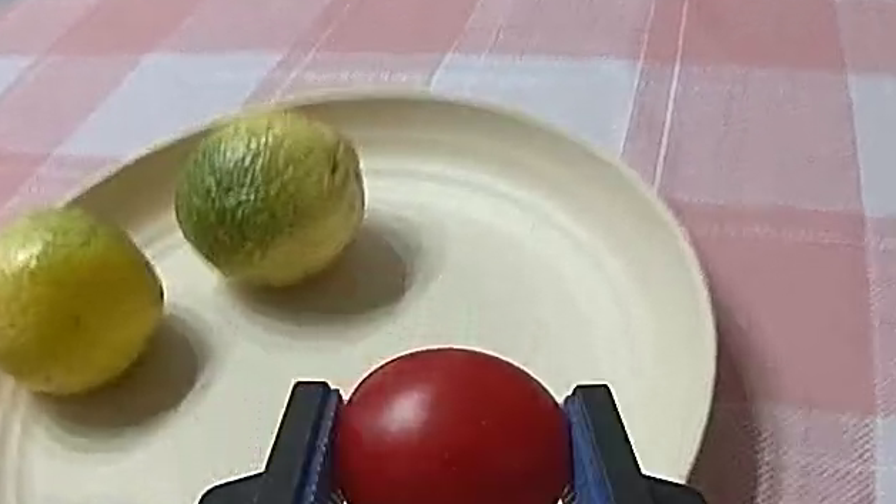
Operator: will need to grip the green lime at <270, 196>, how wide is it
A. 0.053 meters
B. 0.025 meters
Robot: A
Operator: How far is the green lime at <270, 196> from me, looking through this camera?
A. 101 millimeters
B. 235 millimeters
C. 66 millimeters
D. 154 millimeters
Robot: B
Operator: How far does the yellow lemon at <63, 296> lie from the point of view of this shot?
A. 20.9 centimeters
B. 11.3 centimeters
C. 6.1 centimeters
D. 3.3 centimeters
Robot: A
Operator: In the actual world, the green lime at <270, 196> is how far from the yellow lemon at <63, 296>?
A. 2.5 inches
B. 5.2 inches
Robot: A
